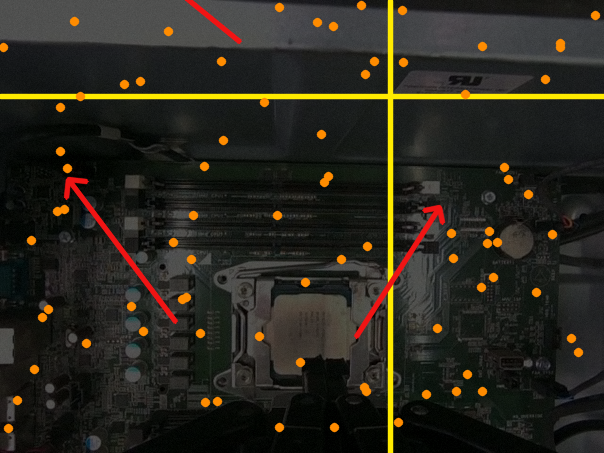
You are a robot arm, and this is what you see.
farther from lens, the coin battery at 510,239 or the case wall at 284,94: The coin battery
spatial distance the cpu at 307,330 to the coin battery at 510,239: 12 cm
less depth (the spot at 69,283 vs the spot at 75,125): The spot at 75,125
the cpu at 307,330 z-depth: 20 cm
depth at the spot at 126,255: 20 cm
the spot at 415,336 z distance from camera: 21 cm
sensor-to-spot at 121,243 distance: 20 cm
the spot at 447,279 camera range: 21 cm
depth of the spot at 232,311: 20 cm
